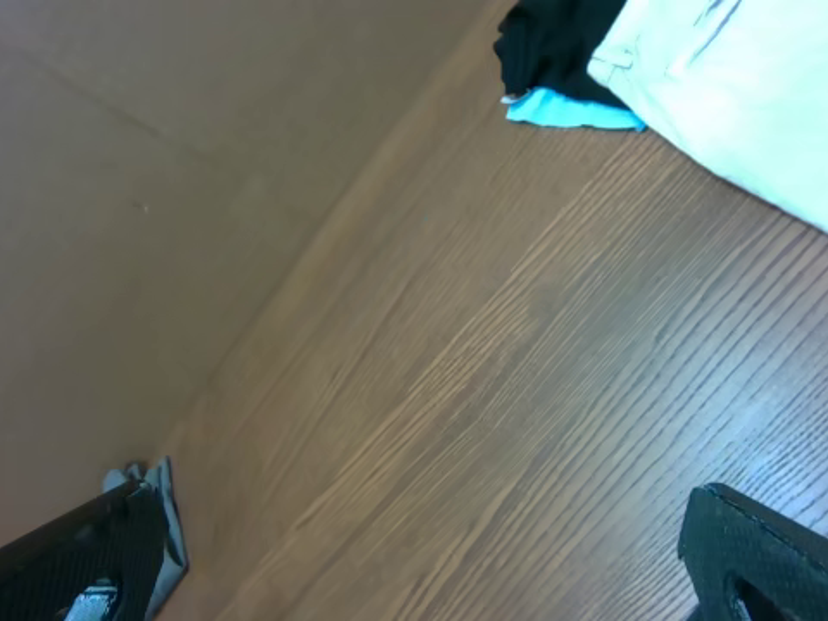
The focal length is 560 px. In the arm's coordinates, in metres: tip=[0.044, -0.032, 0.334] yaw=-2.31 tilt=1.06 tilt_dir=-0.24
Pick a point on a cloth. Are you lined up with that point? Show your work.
Cloth: pixel (813, 94)
Spot straight below the gripper: (802, 558)
Offset right in the picture ~ 0.086 m
Offset up in the picture ~ 0.300 m
Picture right, in the arm's axes = (cos(yaw), sin(yaw)) = (cos(-2.31), sin(-2.31)) = (-0.674, -0.739)
Picture up, in the arm's axes = (-sin(yaw), cos(yaw)) = (0.739, -0.674)
Move = offset right * picture right + offset up * picture up = 0.086 * (-0.674, -0.739) + 0.300 * (0.739, -0.674) = (0.164, -0.266) m
New position = tip + move = (0.044, -0.032) + (0.164, -0.266) = (0.208, -0.298) m
Length of the move = sqrt(0.164**2 + (-0.266)**2) = 0.312 m
Lined up (within 0.02 m)? 0.312 >= 0.02, so no
